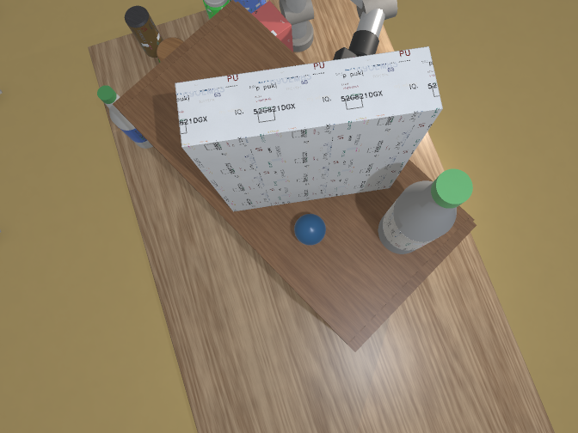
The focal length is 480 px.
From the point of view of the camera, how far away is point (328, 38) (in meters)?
1.160

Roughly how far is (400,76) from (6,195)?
190.8cm

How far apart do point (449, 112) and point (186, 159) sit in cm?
148.5

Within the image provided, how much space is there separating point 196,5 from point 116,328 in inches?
52.62

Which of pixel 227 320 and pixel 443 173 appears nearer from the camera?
pixel 443 173

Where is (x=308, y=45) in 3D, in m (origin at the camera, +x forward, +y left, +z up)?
(1.140, -0.047, 0.412)

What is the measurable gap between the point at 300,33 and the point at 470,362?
2.722 ft

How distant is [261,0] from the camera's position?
3.512 feet

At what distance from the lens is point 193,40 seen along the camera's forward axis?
0.674 metres

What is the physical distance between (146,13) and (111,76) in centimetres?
20.0

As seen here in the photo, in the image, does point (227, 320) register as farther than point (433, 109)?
Yes

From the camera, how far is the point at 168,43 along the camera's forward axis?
1.025 m

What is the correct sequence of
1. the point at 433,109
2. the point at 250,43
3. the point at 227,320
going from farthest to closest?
the point at 227,320 → the point at 250,43 → the point at 433,109

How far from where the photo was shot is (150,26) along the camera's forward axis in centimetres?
106.5

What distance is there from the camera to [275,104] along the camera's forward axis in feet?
1.239

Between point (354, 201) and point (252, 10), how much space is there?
66.7 cm

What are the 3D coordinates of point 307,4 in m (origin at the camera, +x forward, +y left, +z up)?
(1.022, -0.041, 0.456)

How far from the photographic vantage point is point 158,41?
3.681 ft

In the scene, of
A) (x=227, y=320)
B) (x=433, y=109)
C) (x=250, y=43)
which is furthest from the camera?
(x=227, y=320)

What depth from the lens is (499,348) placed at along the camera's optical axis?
1005 mm

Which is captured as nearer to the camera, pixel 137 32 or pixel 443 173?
pixel 443 173

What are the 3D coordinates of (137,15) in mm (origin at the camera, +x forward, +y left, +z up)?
(1043, 328, 437)

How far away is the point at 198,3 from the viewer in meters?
2.002
